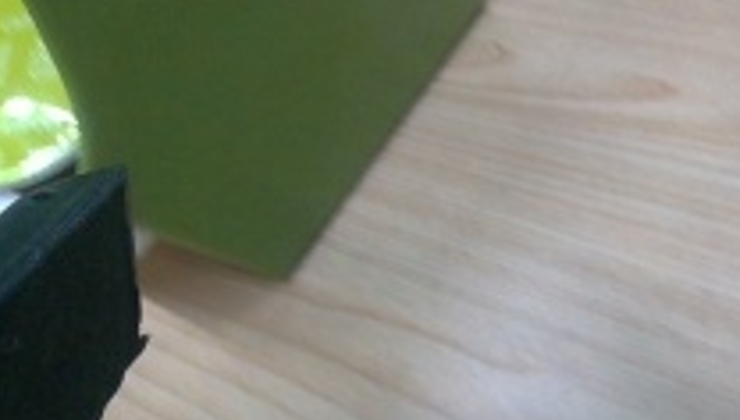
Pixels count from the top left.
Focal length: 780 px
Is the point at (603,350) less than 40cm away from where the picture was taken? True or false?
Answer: True.
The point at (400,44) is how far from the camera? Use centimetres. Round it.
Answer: 21cm.
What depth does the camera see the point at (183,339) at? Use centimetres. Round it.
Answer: 19cm.
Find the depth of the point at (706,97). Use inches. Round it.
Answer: 8in.
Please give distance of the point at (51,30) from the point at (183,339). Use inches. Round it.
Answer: 4in.
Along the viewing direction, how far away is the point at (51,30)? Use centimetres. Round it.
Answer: 12cm.
